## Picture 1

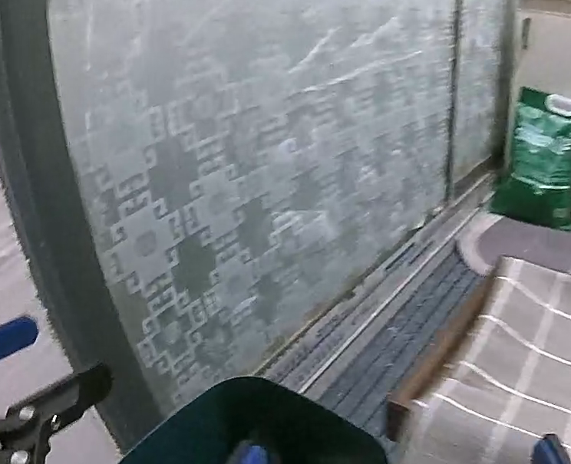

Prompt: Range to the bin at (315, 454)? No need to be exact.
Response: 46 centimetres, roughly.

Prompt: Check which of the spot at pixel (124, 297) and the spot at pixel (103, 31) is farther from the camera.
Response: I think the spot at pixel (124, 297).

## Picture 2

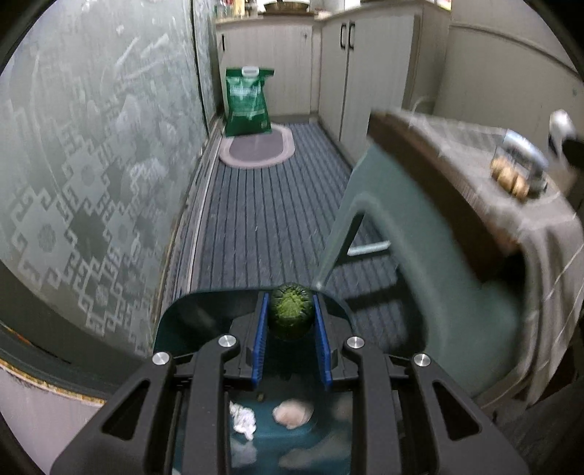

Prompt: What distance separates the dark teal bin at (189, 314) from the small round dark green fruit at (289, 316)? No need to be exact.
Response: I'd say 20 centimetres.

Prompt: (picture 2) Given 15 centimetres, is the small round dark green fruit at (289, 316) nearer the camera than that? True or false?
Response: true

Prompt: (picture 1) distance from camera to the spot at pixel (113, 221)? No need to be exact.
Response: That's 46 centimetres.

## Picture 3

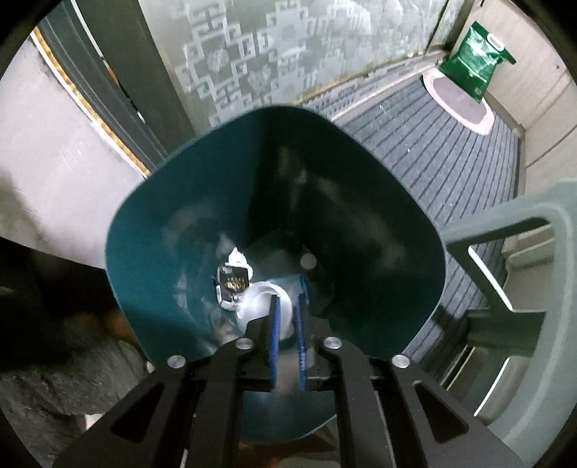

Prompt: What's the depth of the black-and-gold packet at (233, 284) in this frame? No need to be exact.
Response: I'd say 36 centimetres.

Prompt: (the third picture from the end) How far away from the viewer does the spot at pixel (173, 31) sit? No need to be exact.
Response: Approximately 46 centimetres.

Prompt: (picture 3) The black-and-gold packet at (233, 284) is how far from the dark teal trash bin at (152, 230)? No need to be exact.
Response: Close to 20 centimetres.

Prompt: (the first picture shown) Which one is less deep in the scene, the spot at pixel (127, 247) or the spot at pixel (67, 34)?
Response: It's the spot at pixel (67, 34).

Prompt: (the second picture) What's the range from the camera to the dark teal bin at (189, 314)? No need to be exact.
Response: That's 26 centimetres.

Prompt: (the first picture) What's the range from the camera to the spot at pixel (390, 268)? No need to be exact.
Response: Around 96 centimetres.

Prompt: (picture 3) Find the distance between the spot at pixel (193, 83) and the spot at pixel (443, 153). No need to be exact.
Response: Close to 66 centimetres.

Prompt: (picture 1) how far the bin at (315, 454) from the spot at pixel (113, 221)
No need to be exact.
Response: Straight line: 32 centimetres.

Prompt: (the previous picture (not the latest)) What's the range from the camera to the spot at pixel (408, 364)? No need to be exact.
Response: Estimated at 7 centimetres.

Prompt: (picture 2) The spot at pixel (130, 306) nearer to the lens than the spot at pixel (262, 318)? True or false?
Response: false

